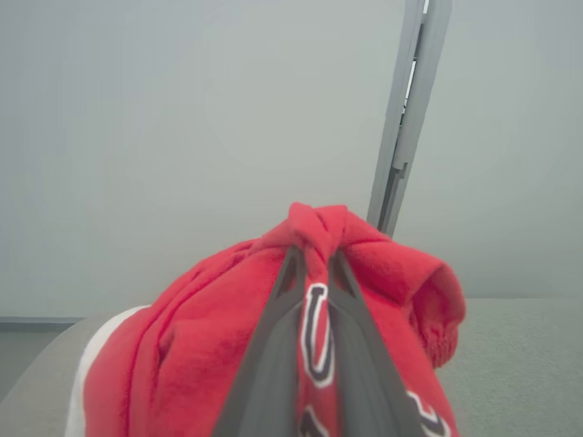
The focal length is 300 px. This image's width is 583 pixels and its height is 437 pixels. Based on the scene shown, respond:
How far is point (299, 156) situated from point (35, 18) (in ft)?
1.486

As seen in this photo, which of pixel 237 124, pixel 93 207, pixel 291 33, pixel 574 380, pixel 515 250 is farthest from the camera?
pixel 515 250

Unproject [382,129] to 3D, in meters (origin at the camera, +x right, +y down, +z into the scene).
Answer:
(0.172, -0.167, 0.548)

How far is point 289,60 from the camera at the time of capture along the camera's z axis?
0.486m

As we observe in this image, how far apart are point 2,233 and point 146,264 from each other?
286 millimetres

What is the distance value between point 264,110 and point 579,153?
67.0cm

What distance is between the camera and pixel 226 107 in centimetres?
52.3

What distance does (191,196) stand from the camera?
24.05 inches

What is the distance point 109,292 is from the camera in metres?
0.734

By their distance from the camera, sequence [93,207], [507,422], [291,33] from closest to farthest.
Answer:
[507,422] < [291,33] < [93,207]

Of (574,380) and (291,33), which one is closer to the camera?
(574,380)

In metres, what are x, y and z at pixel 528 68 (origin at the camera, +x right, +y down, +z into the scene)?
(0.433, -0.275, 0.493)

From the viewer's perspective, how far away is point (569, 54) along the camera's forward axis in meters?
0.478

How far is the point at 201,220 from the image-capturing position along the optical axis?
63.9 cm

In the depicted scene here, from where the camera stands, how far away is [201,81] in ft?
1.642

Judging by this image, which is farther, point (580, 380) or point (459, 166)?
point (459, 166)

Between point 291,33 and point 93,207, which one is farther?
point 93,207

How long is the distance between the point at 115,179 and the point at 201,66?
27.2 centimetres

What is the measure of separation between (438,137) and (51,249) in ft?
2.728

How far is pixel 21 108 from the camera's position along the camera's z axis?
515mm

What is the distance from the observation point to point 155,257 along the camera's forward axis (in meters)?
0.687

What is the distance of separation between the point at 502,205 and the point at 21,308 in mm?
1164

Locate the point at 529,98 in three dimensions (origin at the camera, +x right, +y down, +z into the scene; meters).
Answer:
(0.455, -0.230, 0.521)
